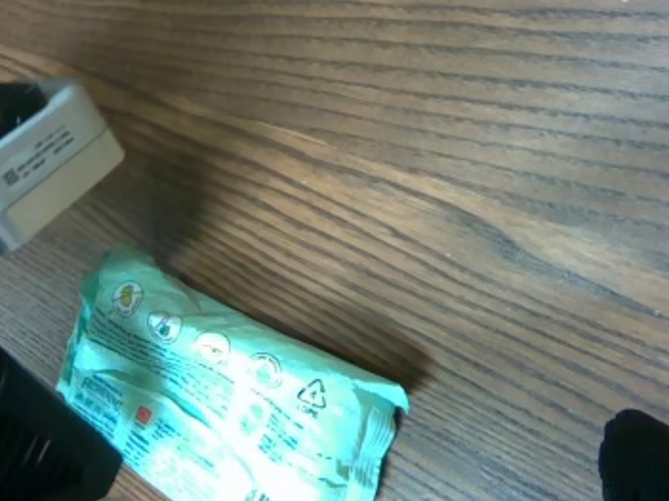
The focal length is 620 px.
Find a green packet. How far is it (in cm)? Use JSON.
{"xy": [246, 421], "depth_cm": 19.5}
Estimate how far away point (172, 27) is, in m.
0.248
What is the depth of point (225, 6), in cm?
23.6
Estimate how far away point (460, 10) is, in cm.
19.1
